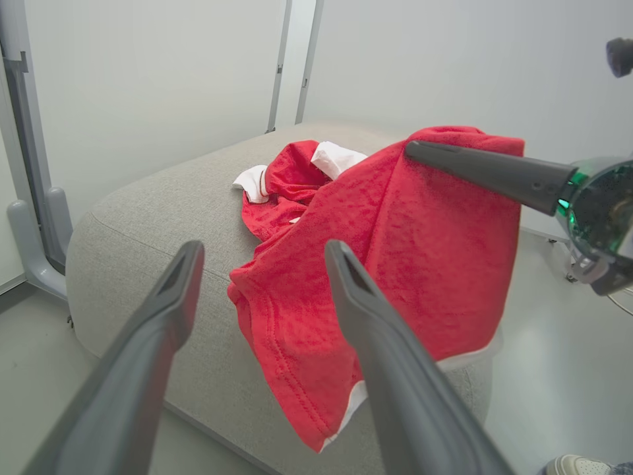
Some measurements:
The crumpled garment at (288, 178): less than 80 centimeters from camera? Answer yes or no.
Yes

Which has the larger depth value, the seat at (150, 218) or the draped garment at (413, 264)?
seat

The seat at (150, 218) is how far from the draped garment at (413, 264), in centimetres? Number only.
33.8

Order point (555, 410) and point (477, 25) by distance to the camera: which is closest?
point (555, 410)

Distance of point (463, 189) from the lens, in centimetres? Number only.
19.0

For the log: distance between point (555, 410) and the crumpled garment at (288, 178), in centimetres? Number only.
77.2

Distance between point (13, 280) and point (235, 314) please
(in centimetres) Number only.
59.7

